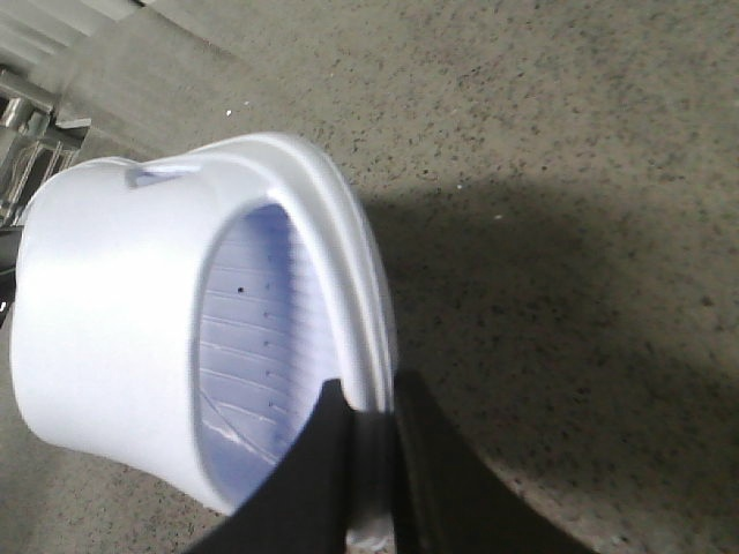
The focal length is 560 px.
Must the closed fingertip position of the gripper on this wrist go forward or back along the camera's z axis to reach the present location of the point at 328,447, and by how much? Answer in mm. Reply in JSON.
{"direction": "back", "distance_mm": 32}

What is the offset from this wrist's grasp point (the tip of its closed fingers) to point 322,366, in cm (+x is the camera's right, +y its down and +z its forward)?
(-1.3, -0.7, 2.0)

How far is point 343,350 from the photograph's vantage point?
0.339 feet

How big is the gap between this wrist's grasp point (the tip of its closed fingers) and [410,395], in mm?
19

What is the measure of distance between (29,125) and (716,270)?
1043 mm

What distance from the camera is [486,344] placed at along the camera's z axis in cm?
22.1

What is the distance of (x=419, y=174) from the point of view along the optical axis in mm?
282

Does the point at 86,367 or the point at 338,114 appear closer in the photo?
the point at 86,367

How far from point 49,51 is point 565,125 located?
1210 mm

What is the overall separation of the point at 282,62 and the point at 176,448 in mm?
373

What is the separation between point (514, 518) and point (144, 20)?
2.854ft

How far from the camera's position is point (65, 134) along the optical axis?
93.6 centimetres

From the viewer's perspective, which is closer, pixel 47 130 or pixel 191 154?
pixel 191 154

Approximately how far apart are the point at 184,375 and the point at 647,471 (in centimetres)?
13.5

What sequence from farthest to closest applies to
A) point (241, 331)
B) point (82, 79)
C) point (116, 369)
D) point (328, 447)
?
point (82, 79) > point (241, 331) > point (116, 369) > point (328, 447)

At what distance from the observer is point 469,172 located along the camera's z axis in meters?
0.259

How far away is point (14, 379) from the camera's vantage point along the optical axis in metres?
0.141

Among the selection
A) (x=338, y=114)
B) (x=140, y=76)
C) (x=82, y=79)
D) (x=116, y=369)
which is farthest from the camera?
(x=82, y=79)

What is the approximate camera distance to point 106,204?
0.455ft

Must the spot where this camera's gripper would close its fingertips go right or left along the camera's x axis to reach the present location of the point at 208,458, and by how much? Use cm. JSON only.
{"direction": "left", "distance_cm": 3.5}

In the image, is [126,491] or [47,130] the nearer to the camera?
[126,491]

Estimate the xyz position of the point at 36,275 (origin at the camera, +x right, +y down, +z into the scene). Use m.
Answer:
(-0.083, 0.002, 0.140)

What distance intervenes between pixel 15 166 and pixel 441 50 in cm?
107.7

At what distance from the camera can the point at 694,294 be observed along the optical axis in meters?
0.176

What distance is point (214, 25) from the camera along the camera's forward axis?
22.58 inches

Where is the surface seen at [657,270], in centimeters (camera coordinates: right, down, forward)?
(9.3, 0.2, 18.6)

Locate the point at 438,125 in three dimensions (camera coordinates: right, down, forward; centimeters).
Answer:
(3.2, -7.1, 28.5)
